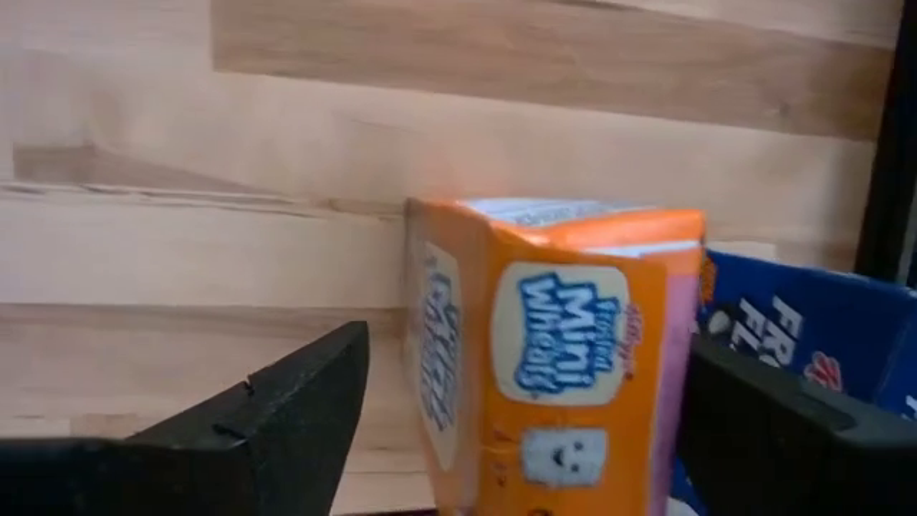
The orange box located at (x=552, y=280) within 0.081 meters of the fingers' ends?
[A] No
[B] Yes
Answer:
B
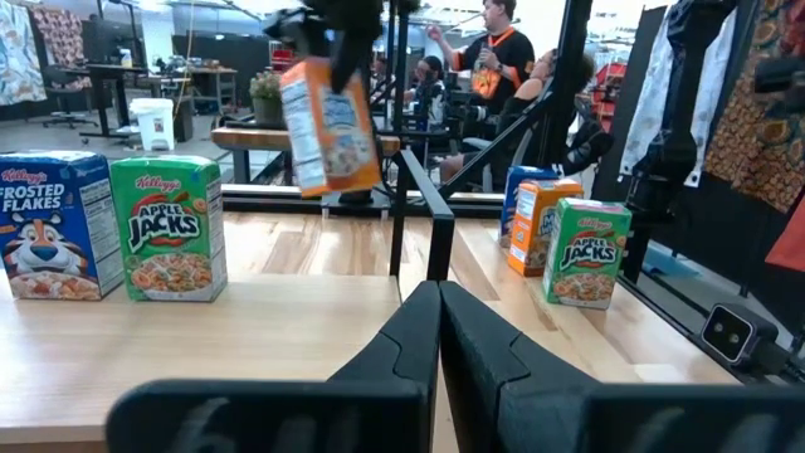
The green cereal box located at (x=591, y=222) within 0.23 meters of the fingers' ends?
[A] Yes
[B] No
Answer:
B
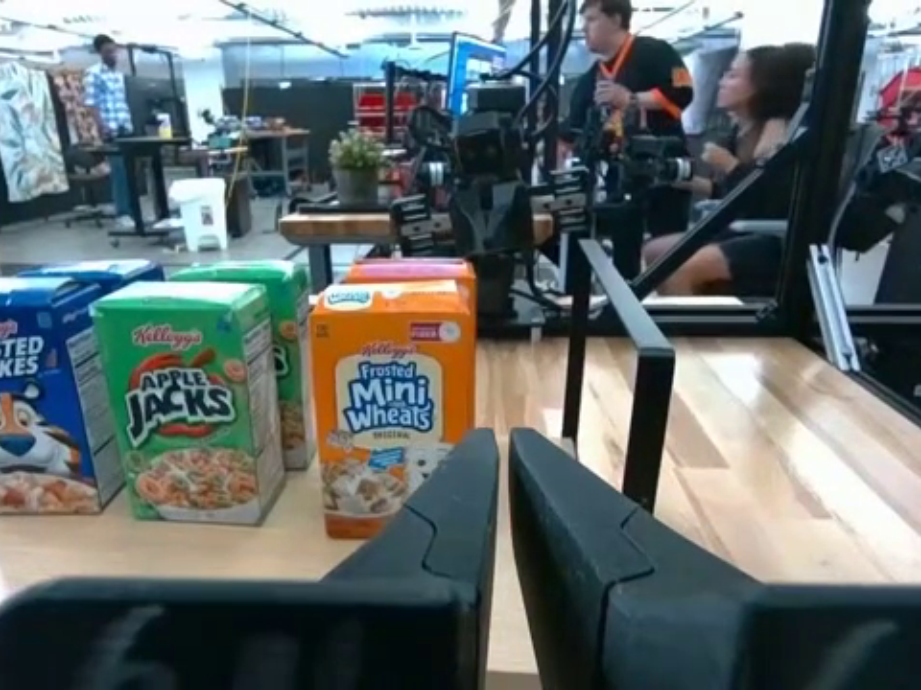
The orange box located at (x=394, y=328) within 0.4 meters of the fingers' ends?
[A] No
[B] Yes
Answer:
B
